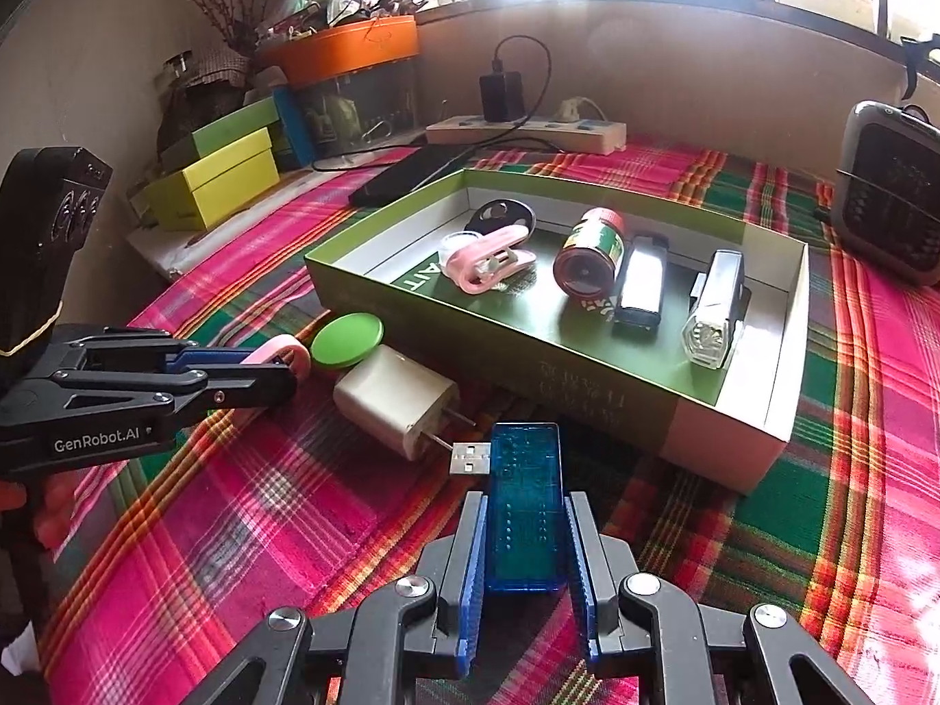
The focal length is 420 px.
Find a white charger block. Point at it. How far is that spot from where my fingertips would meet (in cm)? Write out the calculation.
Where the fingertips would meet: pixel (524, 515), depth ~ 12.9 cm
White charger block: pixel (388, 394), depth ~ 15.1 cm
Forward = object depth - fingertip depth = 15.1 - 12.9 = 2.2 cm
Right of the fingertips ~ -5.0 cm
Down from the fingertips ~ -3.8 cm
Distance = sqrt(forward**2 + right**2 + down**2) = sqrt(2.2**2 + (-5.0)**2 + (-3.8)**2) = 6.7 cm
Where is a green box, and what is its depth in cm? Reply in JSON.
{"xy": [723, 423], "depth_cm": 11.8}
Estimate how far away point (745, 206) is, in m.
0.29
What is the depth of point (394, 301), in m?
0.17
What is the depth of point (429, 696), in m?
0.10
